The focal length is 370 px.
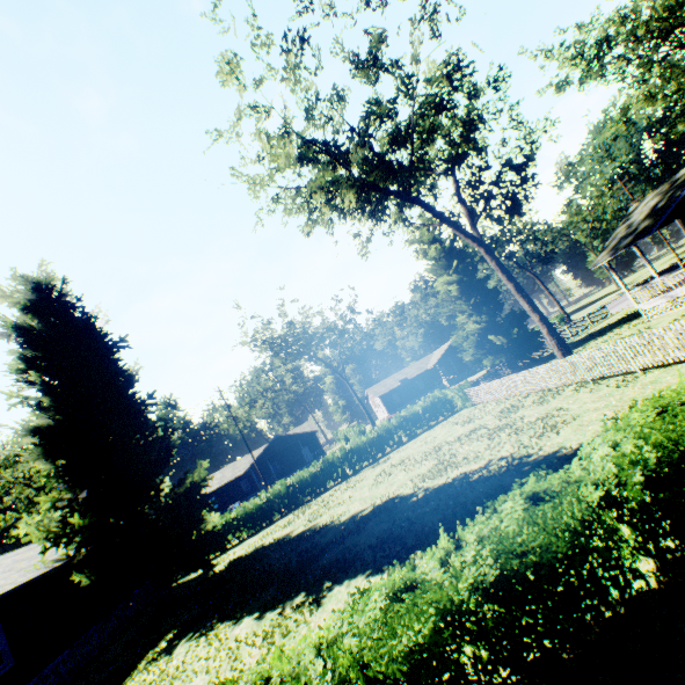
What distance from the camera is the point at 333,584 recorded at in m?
10.3

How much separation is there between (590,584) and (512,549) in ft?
2.83

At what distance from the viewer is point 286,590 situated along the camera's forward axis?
1180 cm

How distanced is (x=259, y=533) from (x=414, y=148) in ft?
85.0

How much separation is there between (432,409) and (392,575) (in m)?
26.2

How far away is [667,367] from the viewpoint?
1239 centimetres

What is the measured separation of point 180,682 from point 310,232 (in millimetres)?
25479

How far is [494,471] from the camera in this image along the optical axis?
11980mm

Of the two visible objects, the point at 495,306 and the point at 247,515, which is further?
the point at 495,306

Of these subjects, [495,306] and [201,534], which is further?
[495,306]

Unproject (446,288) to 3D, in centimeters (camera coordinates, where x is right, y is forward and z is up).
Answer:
(932, 3296, 484)

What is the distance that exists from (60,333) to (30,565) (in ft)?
37.3

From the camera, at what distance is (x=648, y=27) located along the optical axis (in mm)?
30692

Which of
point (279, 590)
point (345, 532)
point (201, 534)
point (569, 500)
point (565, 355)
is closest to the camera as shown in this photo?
point (569, 500)

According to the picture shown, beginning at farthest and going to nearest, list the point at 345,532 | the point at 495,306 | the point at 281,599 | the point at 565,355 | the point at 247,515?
the point at 495,306 > the point at 247,515 > the point at 565,355 > the point at 345,532 > the point at 281,599

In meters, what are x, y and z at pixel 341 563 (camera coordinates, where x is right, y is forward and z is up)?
(-0.03, 11.53, -6.96)

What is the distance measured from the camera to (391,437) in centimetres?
2901

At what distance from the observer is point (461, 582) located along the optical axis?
398cm

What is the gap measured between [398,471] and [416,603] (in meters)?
16.7

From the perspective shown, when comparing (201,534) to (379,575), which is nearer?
(379,575)

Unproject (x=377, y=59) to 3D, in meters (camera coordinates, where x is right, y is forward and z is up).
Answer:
(1.49, 15.91, 11.98)

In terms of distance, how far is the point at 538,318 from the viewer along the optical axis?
19.1 metres

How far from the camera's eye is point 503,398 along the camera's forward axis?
23074 millimetres
